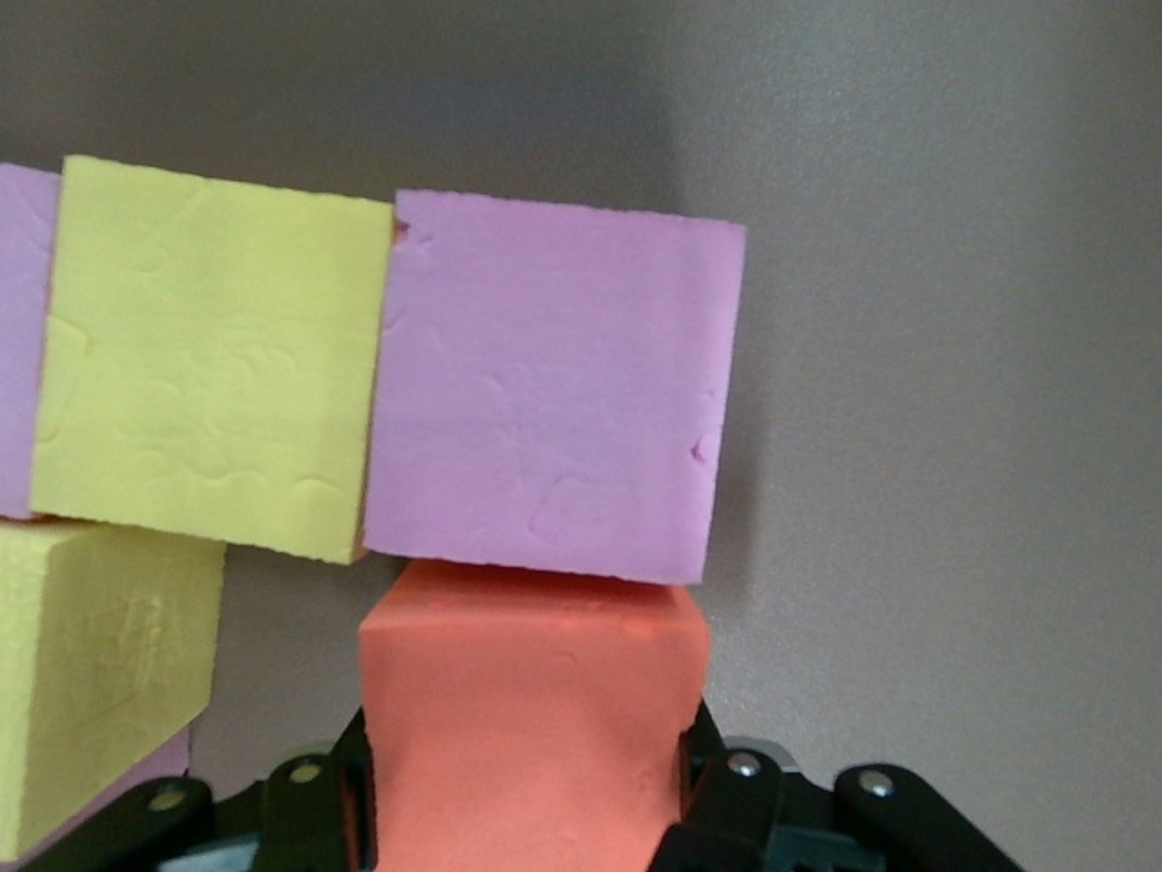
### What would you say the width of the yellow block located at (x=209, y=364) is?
58 mm.

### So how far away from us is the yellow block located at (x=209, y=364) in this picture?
121 mm.

